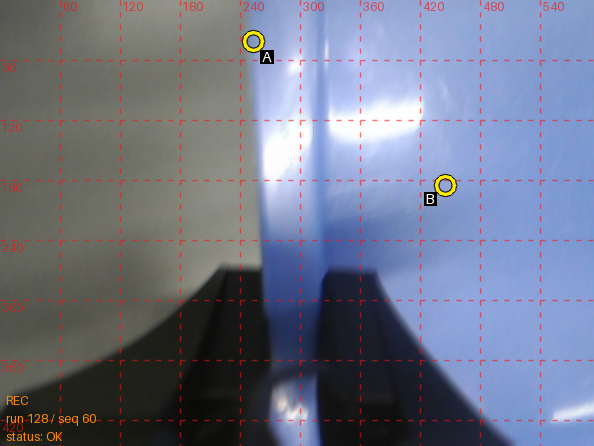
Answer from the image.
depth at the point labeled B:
13.8 centimetres
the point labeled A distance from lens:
8.9 centimetres
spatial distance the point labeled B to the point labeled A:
7.7 centimetres
